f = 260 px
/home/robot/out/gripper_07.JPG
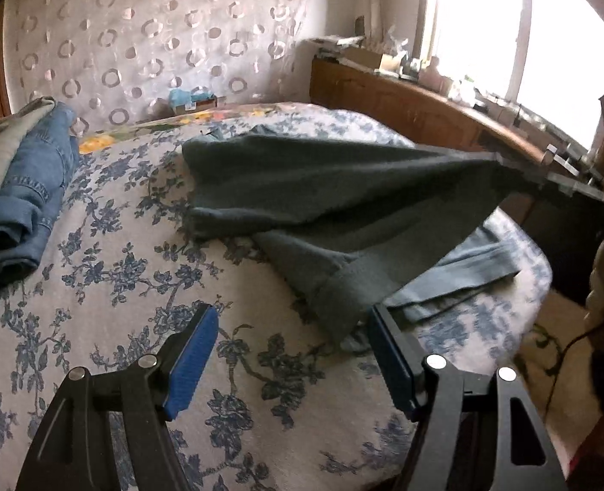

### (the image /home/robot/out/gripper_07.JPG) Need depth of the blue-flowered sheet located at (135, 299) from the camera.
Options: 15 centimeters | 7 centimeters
15 centimeters

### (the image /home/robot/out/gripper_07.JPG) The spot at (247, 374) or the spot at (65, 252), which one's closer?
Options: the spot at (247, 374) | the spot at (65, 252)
the spot at (247, 374)

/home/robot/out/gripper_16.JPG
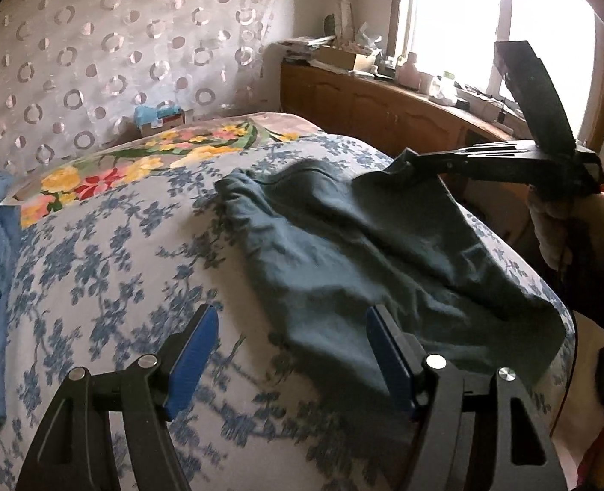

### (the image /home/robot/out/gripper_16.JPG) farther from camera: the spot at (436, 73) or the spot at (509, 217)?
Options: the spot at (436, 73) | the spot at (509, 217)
the spot at (436, 73)

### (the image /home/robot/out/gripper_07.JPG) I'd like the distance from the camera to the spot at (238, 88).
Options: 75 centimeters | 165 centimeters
165 centimeters

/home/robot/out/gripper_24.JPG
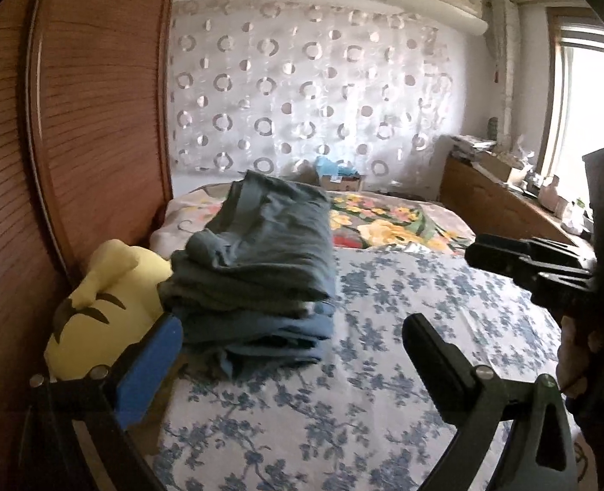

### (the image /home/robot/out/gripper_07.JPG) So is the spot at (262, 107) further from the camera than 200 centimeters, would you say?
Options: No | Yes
No

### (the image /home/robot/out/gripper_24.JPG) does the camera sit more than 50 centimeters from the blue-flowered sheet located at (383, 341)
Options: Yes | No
No

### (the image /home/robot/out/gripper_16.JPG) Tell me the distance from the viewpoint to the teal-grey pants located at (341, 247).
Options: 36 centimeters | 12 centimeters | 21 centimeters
21 centimeters

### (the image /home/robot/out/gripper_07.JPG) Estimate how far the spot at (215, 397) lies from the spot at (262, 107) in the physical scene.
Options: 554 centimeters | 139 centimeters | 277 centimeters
139 centimeters

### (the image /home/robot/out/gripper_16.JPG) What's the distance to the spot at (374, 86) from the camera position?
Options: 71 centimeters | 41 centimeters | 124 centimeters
124 centimeters

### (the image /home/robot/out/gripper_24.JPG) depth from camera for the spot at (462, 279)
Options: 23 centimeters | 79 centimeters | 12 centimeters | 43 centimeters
43 centimeters

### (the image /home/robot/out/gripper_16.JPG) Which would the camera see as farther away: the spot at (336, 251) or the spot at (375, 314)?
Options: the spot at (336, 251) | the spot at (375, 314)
the spot at (336, 251)

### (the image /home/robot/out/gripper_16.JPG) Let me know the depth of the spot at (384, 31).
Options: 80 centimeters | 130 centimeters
130 centimeters

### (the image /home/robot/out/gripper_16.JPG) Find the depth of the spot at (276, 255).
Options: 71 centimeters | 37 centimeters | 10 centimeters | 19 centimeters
19 centimeters

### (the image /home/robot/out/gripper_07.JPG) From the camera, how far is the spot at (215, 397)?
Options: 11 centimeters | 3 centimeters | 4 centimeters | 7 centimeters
11 centimeters

